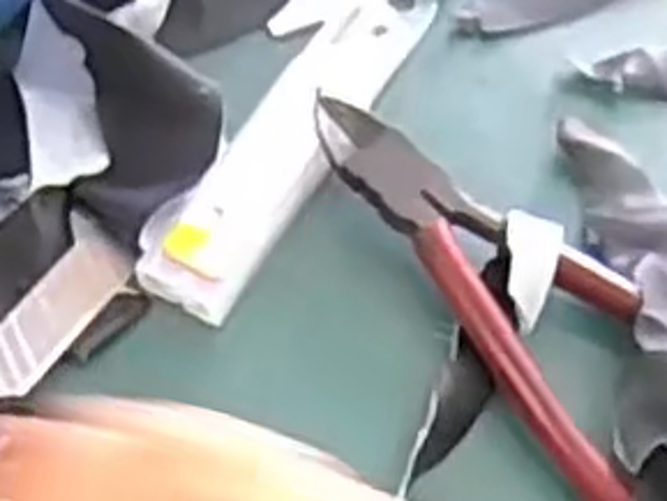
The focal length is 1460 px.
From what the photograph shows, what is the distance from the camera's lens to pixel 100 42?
40.2 cm

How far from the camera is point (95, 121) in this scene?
40.7 cm

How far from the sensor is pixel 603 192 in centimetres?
39.4

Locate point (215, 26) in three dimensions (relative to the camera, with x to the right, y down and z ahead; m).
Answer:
(-0.034, -0.065, 0.418)

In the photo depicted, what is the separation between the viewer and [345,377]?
376 mm

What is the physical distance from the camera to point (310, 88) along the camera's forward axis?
39.7cm

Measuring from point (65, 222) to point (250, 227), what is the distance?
0.164 feet

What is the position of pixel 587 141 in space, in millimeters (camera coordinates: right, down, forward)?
(69, -29, 396)

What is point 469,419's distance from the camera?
35.6 cm

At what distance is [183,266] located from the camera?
1.213ft

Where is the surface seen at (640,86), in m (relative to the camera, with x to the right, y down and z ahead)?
(0.087, -0.046, 0.411)

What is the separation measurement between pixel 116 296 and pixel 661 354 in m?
0.136

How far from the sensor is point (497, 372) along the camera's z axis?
35.6 centimetres

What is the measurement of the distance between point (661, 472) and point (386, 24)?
0.523 feet

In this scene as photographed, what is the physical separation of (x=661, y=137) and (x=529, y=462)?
4.24 inches

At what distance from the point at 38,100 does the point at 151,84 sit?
0.035 metres

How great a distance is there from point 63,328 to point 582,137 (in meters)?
0.147

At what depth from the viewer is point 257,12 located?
425 millimetres

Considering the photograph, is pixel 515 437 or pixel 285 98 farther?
pixel 285 98
